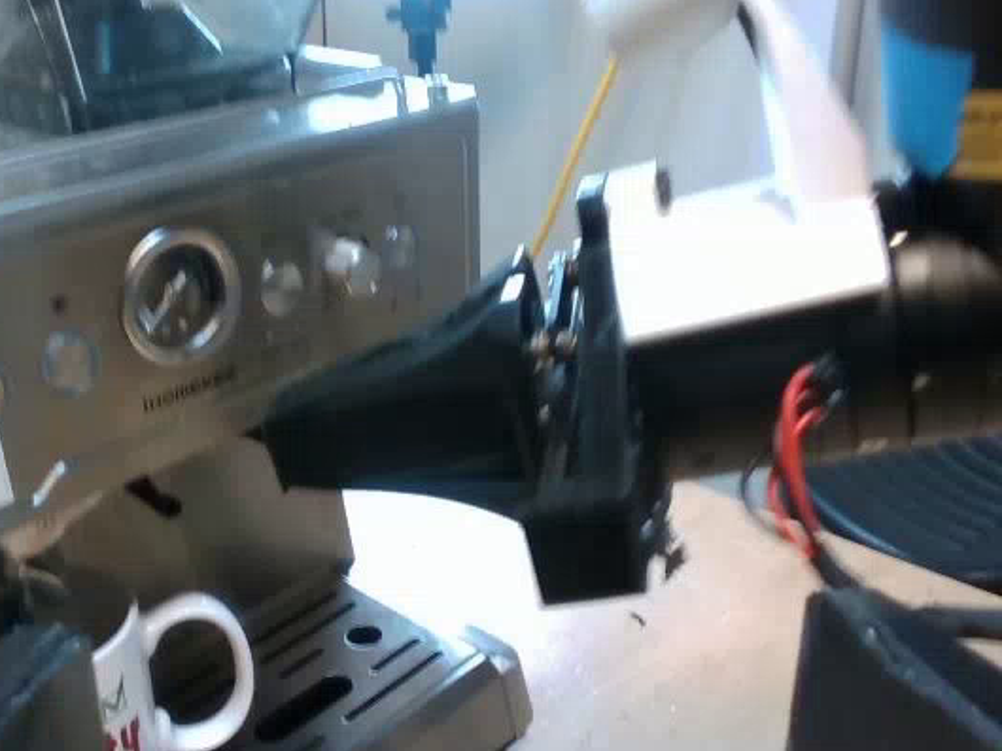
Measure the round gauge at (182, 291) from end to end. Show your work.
Actual span ≈ 4.5 cm
Endpoints: (175, 363), (189, 229)
Span in the image = √((189 − 175)² + (363 − 229)²) = 135 px
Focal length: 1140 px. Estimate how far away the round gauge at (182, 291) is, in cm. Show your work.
Distance = focal length × actual span / span in the image = 1140 × 4.5 / 135 = 38.0 cm
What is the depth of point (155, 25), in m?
0.419
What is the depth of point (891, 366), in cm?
22.5
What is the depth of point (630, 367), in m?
0.233
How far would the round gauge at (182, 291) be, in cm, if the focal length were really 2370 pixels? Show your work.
Distance = focal length × actual span / span in the image = 2370 × 4.5 / 135 = 79.0 cm
